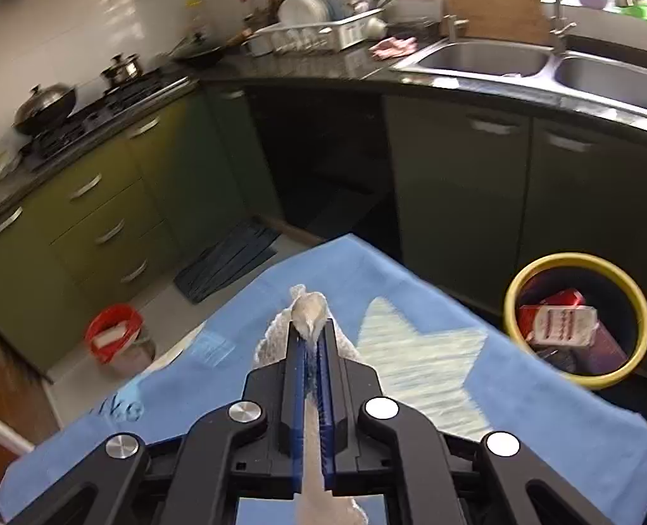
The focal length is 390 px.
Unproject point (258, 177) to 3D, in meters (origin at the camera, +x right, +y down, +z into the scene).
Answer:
(-0.280, -0.368, 1.642)

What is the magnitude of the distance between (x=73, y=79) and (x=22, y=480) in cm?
176.0

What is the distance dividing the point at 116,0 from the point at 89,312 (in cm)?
150.3

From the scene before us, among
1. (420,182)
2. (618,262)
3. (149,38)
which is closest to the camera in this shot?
(618,262)

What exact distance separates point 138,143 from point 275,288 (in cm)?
114.4

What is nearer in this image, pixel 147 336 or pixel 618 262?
pixel 618 262

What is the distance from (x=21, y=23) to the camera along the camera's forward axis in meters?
1.097

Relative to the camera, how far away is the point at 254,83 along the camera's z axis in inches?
48.68

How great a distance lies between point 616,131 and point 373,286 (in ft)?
1.996

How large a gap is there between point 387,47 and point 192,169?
3.118 ft

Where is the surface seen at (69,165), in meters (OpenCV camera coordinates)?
(-0.915, -0.341, 1.157)

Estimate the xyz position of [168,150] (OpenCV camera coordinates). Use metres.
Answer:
(-0.629, -0.450, 1.445)

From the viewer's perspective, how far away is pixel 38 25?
3.816 ft

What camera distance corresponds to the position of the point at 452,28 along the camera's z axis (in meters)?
1.064

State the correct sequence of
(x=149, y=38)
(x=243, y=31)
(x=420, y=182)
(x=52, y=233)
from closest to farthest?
(x=420, y=182)
(x=52, y=233)
(x=243, y=31)
(x=149, y=38)

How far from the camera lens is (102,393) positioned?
1288mm

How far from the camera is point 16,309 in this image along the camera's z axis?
3.765ft

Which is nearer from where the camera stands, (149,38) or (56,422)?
(56,422)

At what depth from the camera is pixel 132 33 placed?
1.533m

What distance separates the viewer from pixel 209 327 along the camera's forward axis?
509 mm

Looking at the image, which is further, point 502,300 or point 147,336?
point 147,336

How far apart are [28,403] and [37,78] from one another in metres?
1.401

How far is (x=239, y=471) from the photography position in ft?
0.215
